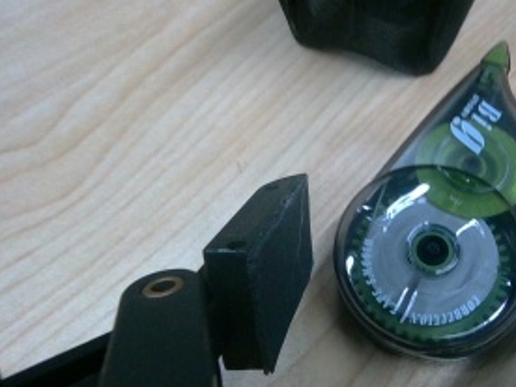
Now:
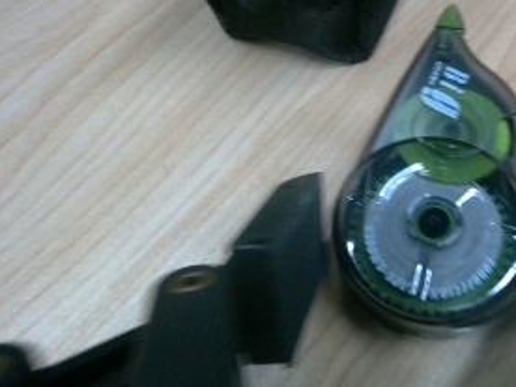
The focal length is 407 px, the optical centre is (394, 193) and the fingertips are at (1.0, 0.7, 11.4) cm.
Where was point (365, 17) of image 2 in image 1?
[437, 32]
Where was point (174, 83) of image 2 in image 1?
[246, 84]
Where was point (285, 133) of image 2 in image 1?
[352, 139]
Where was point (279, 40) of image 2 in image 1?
[346, 48]
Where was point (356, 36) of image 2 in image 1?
[424, 49]
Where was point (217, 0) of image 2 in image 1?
[292, 7]
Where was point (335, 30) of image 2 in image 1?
[403, 43]
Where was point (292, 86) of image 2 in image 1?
[359, 94]
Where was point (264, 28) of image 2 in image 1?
[332, 37]
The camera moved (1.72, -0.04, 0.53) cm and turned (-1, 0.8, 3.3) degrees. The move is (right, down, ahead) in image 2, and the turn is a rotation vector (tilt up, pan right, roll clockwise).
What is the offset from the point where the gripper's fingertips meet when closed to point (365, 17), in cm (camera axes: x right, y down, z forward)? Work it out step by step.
Match in image 1: (437, 32)
Lens distortion: small
Corrected for the turn = (437, 32) rotated by (1, -0.8, -3.3) degrees = (422, 22)
Shift in x = 422 - 365 = 57 px
Pixels from centre = 422 - 394 = 28 px
Depth = (focal length · move right - pixels from centre · move ahead) / shift = (407 · 1.72 - 28 · 0.53) / 57 = (700.04 - 14.84) / 57 = 685.2 / 57 = 12.0 cm
Right of the camera = (x - centre x) · depth / focal length = (365 - 394) · 12.0 / 407 = -0.9 cm
Down from the camera = (y - centre y) · depth / focal length = (17 - 193) · 12.0 / 407 = -5.2 cm
From the fingertips = (right, down, depth) - fingertips = (-0.9, -5.2, 12.0) - (1.0, 0.7, 11.4) = (-1.9, -5.9, 0.6) cm
If I closed now, would that point be between the fingertips? no
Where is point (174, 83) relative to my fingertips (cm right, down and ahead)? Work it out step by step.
Match in image 1: (246, 84)
Lens distortion: small
Corrected for the turn = (246, 84) rotated by (1, -0.8, -3.3) degrees = (233, 85)
Shift in x = 233 - 174 = 59 px
Pixels from centre = 233 - 394 = -161 px
Depth = (focal length · move right - pixels from centre · move ahead) / shift = (407 · 1.72 - (-161) · 0.53) / 59 = (700.04 - (-85.33)) / 59 = 785.37 / 59 = 13.3 cm
Right of the camera = (x - centre x) · depth / focal length = (174 - 394) · 13.3 / 407 = -7.2 cm
Down from the camera = (y - centre y) · depth / focal length = (83 - 193) · 13.3 / 407 = -3.6 cm
From the fingertips = (right, down, depth) - fingertips = (-7.2, -3.6, 13.3) - (1.0, 0.7, 11.4) = (-8.2, -4.3, 1.9) cm
If I closed now, would that point be between the fingertips? no
